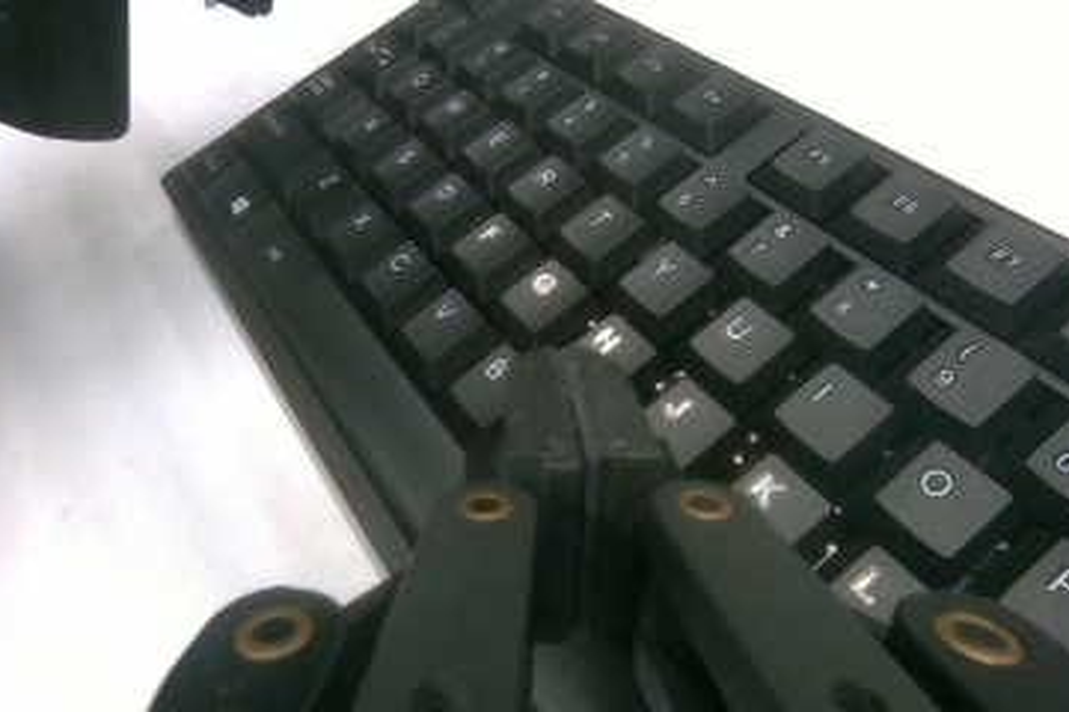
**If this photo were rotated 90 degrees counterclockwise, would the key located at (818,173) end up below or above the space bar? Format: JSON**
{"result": "above"}

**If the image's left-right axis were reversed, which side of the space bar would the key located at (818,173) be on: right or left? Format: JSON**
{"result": "left"}

